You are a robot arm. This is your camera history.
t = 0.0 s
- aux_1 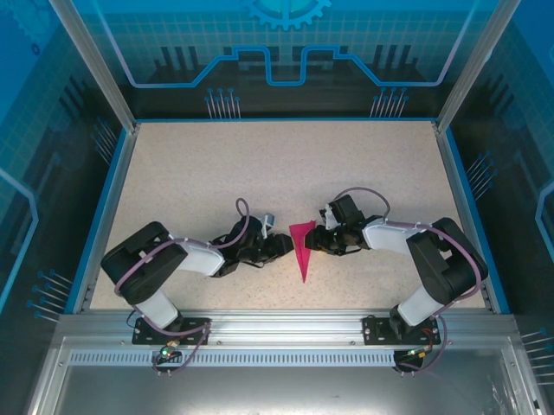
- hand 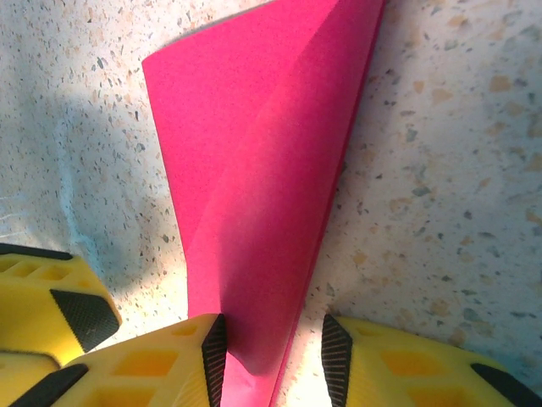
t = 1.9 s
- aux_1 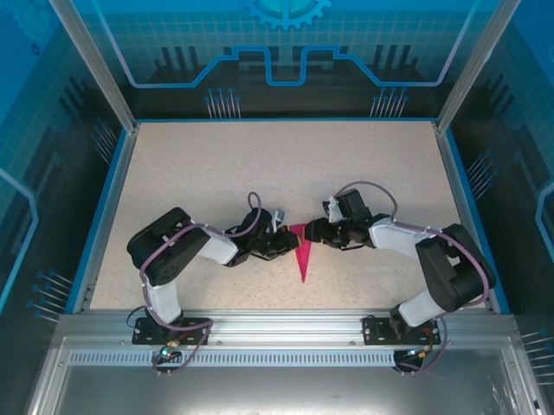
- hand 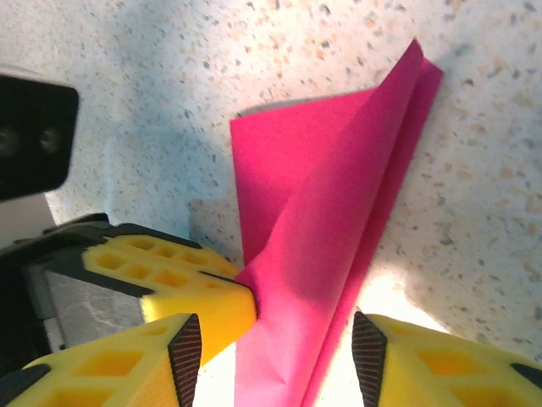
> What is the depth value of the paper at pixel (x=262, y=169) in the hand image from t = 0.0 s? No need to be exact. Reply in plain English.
From where the picture was taken, the paper at pixel (x=262, y=169) in the hand image from t = 0.0 s is about 85 mm away.
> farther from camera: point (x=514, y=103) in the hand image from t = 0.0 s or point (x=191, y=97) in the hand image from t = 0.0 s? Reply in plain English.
Between point (x=191, y=97) in the hand image from t = 0.0 s and point (x=514, y=103) in the hand image from t = 0.0 s, the one that lies farther from the camera is point (x=191, y=97) in the hand image from t = 0.0 s.
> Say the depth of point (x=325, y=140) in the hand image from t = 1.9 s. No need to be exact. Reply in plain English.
In camera coordinates, point (x=325, y=140) in the hand image from t = 1.9 s has a depth of 111 mm.
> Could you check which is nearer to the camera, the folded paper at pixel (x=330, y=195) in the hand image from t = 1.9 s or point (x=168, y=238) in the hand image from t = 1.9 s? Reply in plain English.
When the folded paper at pixel (x=330, y=195) in the hand image from t = 1.9 s and point (x=168, y=238) in the hand image from t = 1.9 s are compared by distance to the camera, the closer is the folded paper at pixel (x=330, y=195) in the hand image from t = 1.9 s.
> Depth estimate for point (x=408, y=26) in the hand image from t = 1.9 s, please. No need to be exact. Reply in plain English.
The distance between the lens and point (x=408, y=26) in the hand image from t = 1.9 s is 91 mm.
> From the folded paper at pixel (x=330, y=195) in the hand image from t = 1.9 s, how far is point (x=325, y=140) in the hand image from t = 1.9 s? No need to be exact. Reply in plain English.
Straight-line distance, the folded paper at pixel (x=330, y=195) in the hand image from t = 1.9 s to point (x=325, y=140) in the hand image from t = 1.9 s: 24 mm.
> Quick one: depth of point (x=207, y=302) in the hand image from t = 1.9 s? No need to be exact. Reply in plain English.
The range from the camera to point (x=207, y=302) in the hand image from t = 1.9 s is 109 mm.
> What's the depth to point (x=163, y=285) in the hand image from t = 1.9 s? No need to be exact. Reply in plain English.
The range from the camera to point (x=163, y=285) in the hand image from t = 1.9 s is 110 mm.
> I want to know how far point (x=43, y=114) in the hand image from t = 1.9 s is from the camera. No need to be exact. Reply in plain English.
The depth of point (x=43, y=114) in the hand image from t = 1.9 s is 113 mm.
